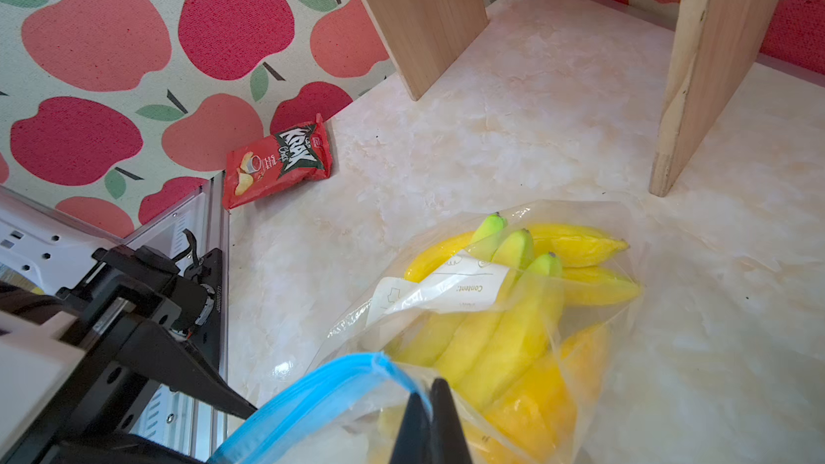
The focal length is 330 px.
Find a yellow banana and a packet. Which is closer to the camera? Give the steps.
Yellow banana: pixel (600, 279), depth ≈ 26.1 cm
Packet: pixel (290, 156), depth ≈ 57.5 cm
Comparison: 26.1 < 57.5
Closer: yellow banana
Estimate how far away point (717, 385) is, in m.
0.241
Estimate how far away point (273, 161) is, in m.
0.579
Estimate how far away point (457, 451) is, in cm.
6.8
